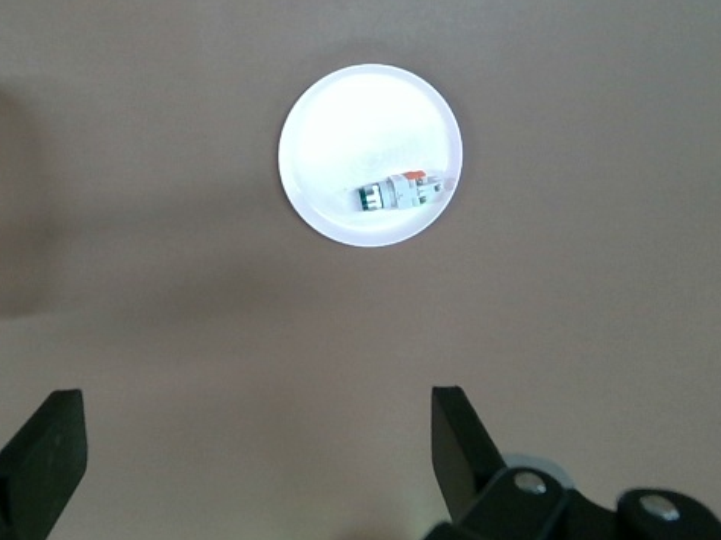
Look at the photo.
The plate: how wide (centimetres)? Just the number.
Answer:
19
